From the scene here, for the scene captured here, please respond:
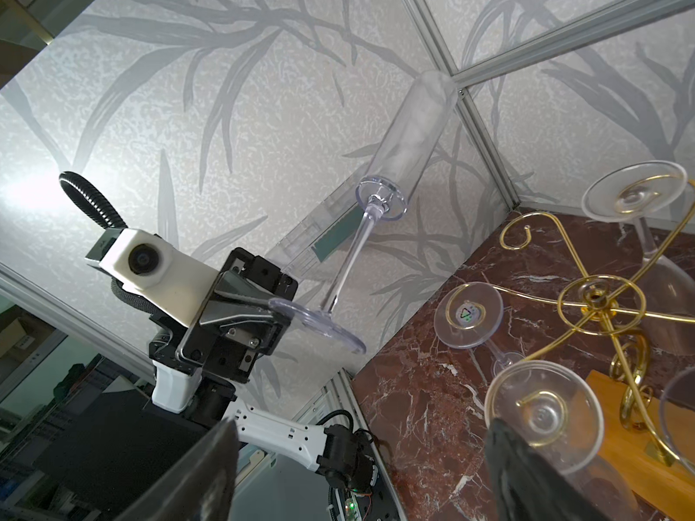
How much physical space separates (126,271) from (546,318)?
687mm

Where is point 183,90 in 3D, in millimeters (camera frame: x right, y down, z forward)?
(-340, -330, 623)

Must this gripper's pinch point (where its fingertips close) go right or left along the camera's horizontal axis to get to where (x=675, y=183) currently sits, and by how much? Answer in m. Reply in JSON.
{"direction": "right", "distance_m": 0.266}

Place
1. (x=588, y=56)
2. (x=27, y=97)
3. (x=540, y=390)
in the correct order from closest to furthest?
(x=540, y=390), (x=588, y=56), (x=27, y=97)

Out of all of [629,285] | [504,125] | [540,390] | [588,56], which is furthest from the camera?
[504,125]

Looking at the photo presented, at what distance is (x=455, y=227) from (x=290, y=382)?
2.198ft

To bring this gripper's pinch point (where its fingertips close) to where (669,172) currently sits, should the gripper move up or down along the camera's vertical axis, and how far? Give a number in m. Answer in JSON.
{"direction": "up", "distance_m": 0.121}

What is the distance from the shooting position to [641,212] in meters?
0.241

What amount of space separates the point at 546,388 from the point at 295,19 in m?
0.770

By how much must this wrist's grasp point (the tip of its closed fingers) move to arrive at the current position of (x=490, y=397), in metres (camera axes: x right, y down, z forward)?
(0.106, 0.046, 0.123)

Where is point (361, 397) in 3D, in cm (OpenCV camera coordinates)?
(3.8, 34.7, 78.6)

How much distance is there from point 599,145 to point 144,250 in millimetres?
786

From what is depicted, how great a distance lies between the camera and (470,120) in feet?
2.617

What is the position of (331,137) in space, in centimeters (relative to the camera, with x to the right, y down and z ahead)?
(-3.8, -28.5, 73.0)

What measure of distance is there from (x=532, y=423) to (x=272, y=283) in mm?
233

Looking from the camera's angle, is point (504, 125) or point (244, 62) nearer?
point (244, 62)

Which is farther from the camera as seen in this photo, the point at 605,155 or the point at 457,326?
the point at 605,155

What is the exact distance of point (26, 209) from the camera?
0.607m

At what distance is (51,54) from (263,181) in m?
0.410

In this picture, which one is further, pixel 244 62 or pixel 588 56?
pixel 244 62

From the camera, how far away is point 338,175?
2.495 feet

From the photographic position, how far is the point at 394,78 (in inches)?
28.90

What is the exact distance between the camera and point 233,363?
264mm

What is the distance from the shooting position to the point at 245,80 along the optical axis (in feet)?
2.127

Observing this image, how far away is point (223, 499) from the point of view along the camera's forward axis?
8.3 cm

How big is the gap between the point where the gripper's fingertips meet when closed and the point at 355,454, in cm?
55.9

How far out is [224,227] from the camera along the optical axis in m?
0.718
